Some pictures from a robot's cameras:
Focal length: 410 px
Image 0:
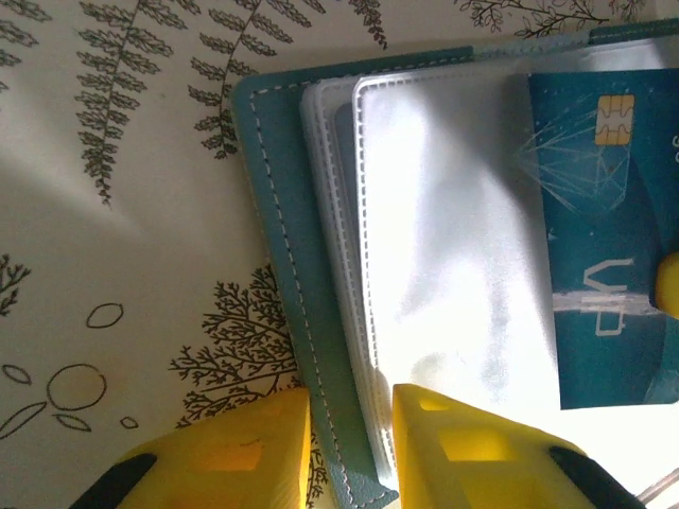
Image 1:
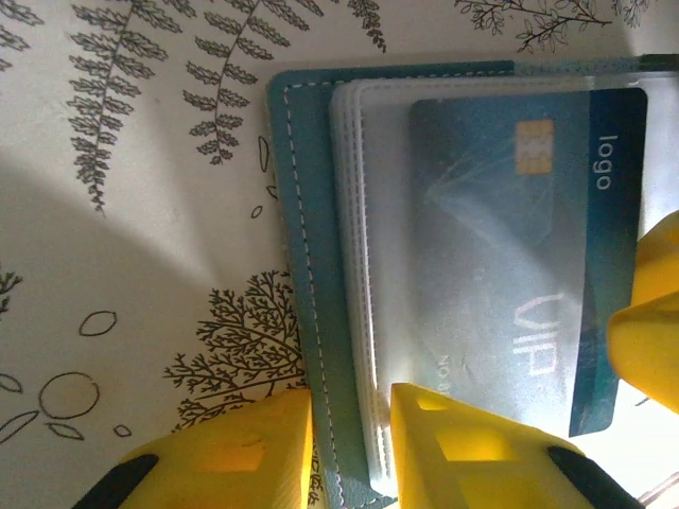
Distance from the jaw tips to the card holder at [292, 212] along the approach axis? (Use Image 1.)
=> 0.4 inches
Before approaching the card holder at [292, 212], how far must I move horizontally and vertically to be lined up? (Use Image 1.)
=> Left by 0.5 inches, then up by 1.7 inches
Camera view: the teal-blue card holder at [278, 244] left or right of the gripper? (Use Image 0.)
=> Left
